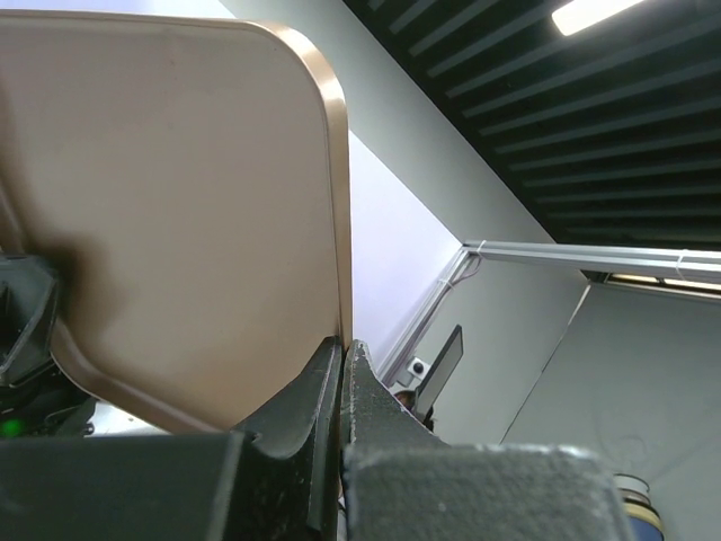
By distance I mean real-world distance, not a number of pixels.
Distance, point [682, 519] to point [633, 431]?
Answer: 1.4 feet.
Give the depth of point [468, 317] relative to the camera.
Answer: 8.3 feet.
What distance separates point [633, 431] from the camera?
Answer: 7.0 feet.
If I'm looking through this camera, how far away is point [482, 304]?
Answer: 8.5 feet.
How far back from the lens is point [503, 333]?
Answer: 8.7 feet.
